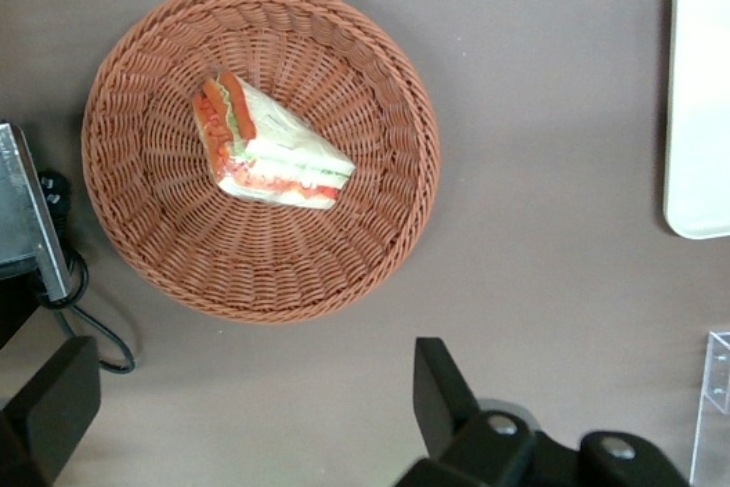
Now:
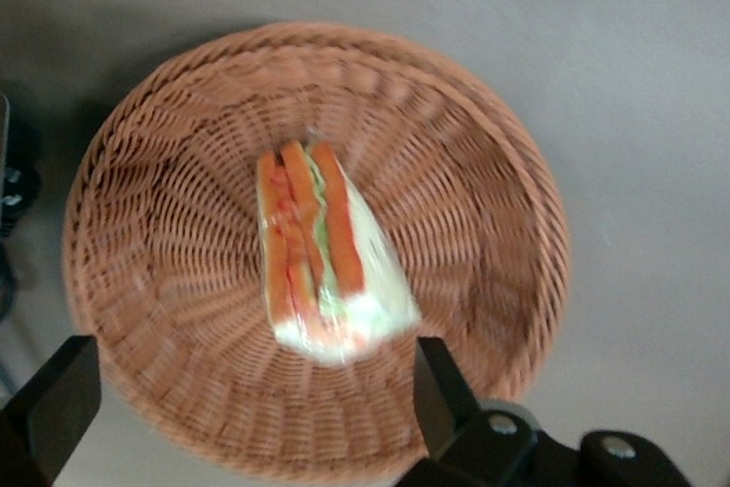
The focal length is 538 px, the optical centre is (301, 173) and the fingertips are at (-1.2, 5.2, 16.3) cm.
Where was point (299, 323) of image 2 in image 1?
[231, 175]
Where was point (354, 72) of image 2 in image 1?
[221, 15]
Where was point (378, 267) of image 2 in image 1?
[278, 128]
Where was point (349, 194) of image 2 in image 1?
[245, 92]
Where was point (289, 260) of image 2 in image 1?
[219, 146]
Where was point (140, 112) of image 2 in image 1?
[101, 101]
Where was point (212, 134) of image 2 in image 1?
[159, 100]
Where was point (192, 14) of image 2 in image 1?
[112, 26]
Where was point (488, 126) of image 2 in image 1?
[316, 10]
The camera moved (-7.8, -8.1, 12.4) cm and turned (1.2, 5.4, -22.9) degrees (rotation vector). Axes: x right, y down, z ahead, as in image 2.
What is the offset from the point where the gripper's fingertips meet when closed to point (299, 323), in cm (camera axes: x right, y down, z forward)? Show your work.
In image 1: (231, 175)
Lens distortion: small
With the camera's turn undone = (231, 175) rotated by (-1.2, -5.4, 22.9) degrees = (183, 148)
Disparity in y = 148 - 323 = -175 px
Pixels from centre = 148 - 173 = -25 px
Depth = (focal length * move down - pixels from centre * move ahead) / disparity = (538 * (-8.1) - (-25) * 12.4) / (-175) = (-4357.8 - (-310)) / (-175) = -4047.8 / (-175) = 23.1 cm
Right of the camera = (x - centre x) * depth / focal length = (299 - 301) * 23.1 / 538 = -0.1 cm
Down from the camera = (y - centre y) * depth / focal length = (323 - 173) * 23.1 / 538 = 6.4 cm
Offset = (right, down, depth) - fingertips = (-0.1, 6.4, 23.1) - (-1.2, 5.2, 16.3) = (1.1, 1.2, 6.8) cm
Between the fingers? no
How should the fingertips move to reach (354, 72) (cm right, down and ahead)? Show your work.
In image 1: (221, 15)
Lens distortion: small
With the camera's turn undone = (221, 15) rotated by (-1.2, -5.4, 22.9) degrees = (237, -4)
Disparity in x = 237 - 354 = -117 px
Pixels from centre = 237 - 301 = -64 px
Depth = (focal length * move right - pixels from centre * move ahead) / disparity = (538 * (-7.8) - (-64) * 12.4) / (-117) = (-4196.4 - (-793.6)) / (-117) = -3402.8 / (-117) = 29.1 cm
Right of the camera = (x - centre x) * depth / focal length = (354 - 301) * 29.1 / 538 = 2.9 cm
Down from the camera = (y - centre y) * depth / focal length = (72 - 173) * 29.1 / 538 = -5.5 cm
Offset = (right, down, depth) - fingertips = (2.9, -5.5, 29.1) - (-1.2, 5.2, 16.3) = (4.1, -10.7, 12.8) cm
Between the fingers? no
